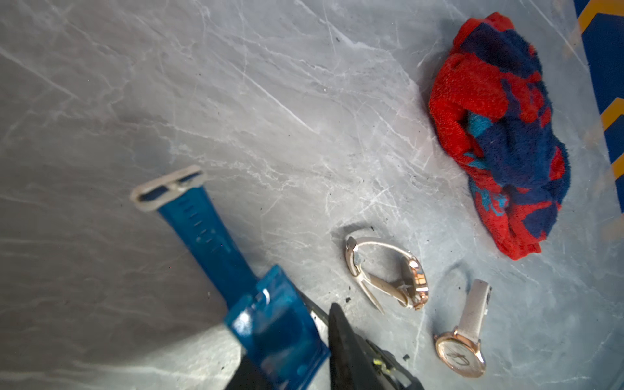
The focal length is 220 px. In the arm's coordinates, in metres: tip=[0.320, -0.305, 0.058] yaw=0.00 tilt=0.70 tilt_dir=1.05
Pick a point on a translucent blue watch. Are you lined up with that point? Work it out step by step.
Translucent blue watch: pixel (269, 321)
Spot straight below the gripper: (305, 315)
Gap right in the image ~ -0.020 m
Gap up in the image ~ 0.008 m (measured parallel to the ground, though from here the point appears below the landing spot)
Image right, in the arm's axes = (cos(yaw), sin(yaw)) = (cos(0.00), sin(0.00)) = (1.000, 0.000)
Image up, in the arm's axes = (-sin(yaw), cos(yaw)) = (0.000, 1.000)
Move = gap right * image right + gap up * image up = -0.020 * (1.000, 0.000) + 0.008 * (0.000, 1.000) = (-0.020, 0.008) m
Target = tip + move = (0.320, -0.305) + (-0.020, 0.008) = (0.300, -0.297) m
Length of the move = sqrt((-0.020)**2 + 0.008**2) = 0.022 m
Lined up (within 0.02 m)? 0.022 >= 0.02, so no
